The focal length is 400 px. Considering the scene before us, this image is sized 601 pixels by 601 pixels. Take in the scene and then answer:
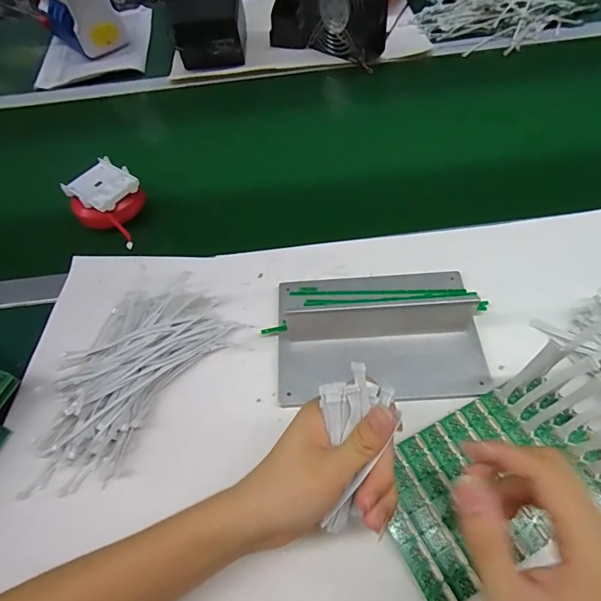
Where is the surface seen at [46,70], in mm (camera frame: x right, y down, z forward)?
(-482, -435, 771)

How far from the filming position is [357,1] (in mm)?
639

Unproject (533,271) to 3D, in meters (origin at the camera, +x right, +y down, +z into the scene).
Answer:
(0.264, -0.032, 0.444)

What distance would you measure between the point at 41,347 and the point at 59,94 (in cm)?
49.9

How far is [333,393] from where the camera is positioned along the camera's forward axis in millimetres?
258

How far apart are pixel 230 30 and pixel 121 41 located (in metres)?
0.256

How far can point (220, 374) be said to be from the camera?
0.392 m

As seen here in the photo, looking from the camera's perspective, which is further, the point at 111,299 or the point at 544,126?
the point at 544,126

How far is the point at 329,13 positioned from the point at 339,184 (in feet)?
0.998

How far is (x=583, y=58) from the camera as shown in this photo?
84.2 centimetres

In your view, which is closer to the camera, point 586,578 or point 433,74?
point 586,578

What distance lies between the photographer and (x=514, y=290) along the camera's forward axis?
436mm

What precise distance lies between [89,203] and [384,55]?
568mm

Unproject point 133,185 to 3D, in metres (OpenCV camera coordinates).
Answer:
(-0.201, -0.138, 0.486)

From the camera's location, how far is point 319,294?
431 mm

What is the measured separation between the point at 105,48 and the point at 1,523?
829mm

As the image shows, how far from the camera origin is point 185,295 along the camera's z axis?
16.75 inches

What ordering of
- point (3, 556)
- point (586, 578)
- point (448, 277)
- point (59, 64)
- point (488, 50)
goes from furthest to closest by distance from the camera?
point (59, 64) > point (488, 50) > point (448, 277) > point (3, 556) > point (586, 578)

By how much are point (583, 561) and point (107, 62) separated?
1.005 m

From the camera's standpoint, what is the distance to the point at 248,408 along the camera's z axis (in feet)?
1.233

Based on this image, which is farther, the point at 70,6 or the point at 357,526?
the point at 70,6

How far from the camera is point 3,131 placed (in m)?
0.746

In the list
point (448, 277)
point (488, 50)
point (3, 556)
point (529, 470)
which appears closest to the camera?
point (529, 470)
